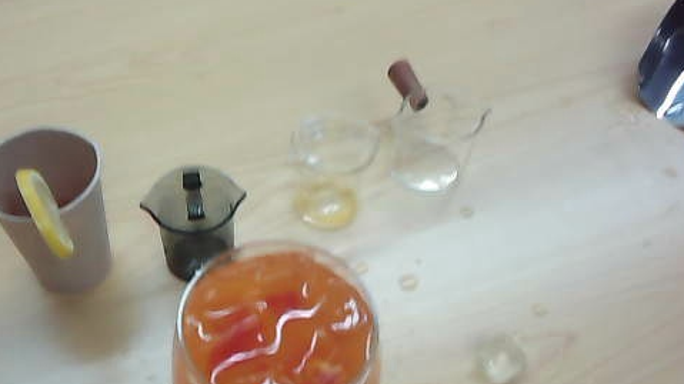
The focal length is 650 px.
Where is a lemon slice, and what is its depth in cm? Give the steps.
Position in the image: (34, 190)
Edges: (23, 169), (67, 257)
Apparent span = sqrt((67 - 23)^2 + (257 - 169)^2) = 98 px
True span: about 5.2 cm
Depth = focal length * true span / apparent span = 650 * 5.2 / 98 = 34.5 cm
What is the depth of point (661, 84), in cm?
54.9
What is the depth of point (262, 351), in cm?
20.0
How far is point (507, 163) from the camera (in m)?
0.52
